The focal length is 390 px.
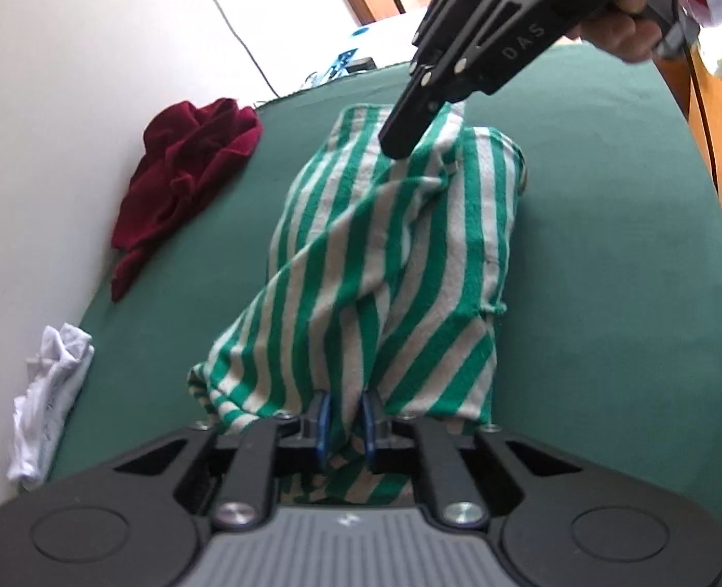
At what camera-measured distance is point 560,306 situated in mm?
212

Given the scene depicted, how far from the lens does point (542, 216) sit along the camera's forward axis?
0.251 meters

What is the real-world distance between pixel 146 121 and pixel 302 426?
0.750 m

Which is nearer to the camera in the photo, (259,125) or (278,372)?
(278,372)

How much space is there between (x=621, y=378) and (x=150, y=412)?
1.275ft

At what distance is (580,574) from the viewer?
41 mm

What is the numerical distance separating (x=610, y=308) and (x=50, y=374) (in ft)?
1.964

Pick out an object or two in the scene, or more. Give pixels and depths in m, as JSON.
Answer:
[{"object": "striped garment", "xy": [392, 252], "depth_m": 0.190}]

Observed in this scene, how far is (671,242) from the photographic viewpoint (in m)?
0.192

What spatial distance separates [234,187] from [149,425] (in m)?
0.328

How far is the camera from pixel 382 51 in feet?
2.809

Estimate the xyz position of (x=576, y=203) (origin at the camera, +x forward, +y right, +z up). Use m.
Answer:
(0.243, 0.156, 0.065)

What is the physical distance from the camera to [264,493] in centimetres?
6.6

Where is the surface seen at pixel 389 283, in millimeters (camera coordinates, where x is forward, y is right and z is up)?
(186, 13, 5)

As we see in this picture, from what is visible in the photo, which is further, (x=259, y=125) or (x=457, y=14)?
(x=259, y=125)

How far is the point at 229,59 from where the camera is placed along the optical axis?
0.764m

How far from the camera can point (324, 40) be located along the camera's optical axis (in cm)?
104.2

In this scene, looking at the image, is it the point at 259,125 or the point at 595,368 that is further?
the point at 259,125
